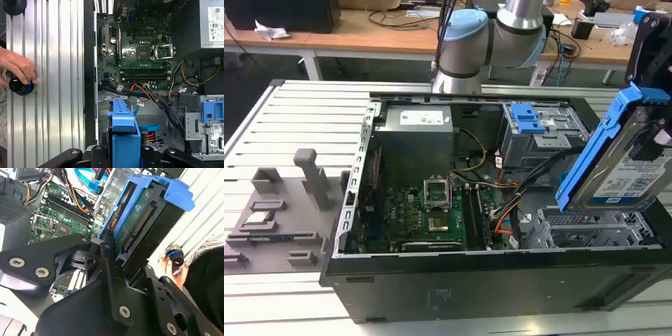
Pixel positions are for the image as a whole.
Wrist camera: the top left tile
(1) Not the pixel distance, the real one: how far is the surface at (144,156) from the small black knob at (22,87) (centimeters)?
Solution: 43 centimeters
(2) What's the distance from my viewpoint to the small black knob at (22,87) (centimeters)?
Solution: 41 centimeters
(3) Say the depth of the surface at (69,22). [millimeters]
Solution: 467 millimeters
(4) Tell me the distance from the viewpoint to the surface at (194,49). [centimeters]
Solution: 34 centimeters
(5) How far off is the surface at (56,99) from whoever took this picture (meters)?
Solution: 0.46 meters
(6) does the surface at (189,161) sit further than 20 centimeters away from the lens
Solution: no
